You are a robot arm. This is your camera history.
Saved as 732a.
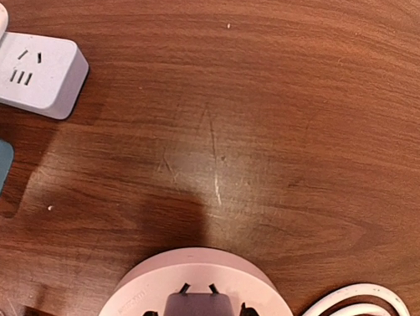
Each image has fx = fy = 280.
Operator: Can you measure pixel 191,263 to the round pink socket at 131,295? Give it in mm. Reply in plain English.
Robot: Measured point to point, pixel 191,263 and the round pink socket at 131,295 are 31 mm apart.
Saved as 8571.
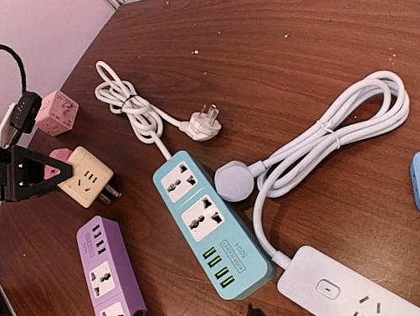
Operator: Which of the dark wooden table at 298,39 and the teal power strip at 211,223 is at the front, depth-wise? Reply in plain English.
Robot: In the comparison between the dark wooden table at 298,39 and the teal power strip at 211,223, the closer to the camera is the teal power strip.
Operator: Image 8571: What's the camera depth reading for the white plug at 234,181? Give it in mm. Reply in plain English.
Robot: Relative to the camera, the white plug at 234,181 sits at a depth of 260 mm.
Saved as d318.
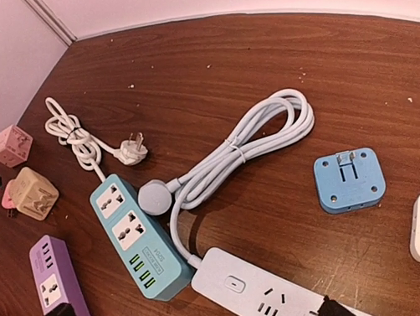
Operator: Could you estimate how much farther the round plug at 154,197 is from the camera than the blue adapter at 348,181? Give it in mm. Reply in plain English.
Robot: From the camera, the round plug at 154,197 is more distant than the blue adapter at 348,181 by 54 mm.
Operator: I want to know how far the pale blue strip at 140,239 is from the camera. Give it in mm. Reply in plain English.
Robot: From where the picture was taken, the pale blue strip at 140,239 is about 274 mm away.
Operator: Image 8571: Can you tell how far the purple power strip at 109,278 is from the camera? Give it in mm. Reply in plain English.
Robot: From the lens, the purple power strip at 109,278 is about 275 mm away.
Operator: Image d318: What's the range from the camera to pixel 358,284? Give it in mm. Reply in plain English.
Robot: In camera coordinates, pixel 358,284 has a depth of 209 mm.
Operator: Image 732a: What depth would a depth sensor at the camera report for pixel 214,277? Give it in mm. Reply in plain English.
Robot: The estimated depth of pixel 214,277 from the camera is 115 mm.
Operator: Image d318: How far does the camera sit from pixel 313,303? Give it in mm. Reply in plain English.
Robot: The estimated depth of pixel 313,303 from the camera is 192 mm.
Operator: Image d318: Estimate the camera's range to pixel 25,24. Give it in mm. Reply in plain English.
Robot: Pixel 25,24 lies at roughly 608 mm from the camera.
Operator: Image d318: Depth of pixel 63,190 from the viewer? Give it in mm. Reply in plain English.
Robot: From where the picture was taken, pixel 63,190 is about 401 mm away.
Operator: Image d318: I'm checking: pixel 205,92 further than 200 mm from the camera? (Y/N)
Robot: Y
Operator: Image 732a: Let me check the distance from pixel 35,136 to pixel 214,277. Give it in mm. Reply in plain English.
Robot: Pixel 35,136 and pixel 214,277 are 138 mm apart.
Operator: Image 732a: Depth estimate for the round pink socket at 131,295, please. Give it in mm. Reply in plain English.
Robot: The round pink socket at 131,295 is at a depth of 113 mm.
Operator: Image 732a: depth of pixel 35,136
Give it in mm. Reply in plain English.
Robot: From where the picture was taken, pixel 35,136 is about 157 mm away.
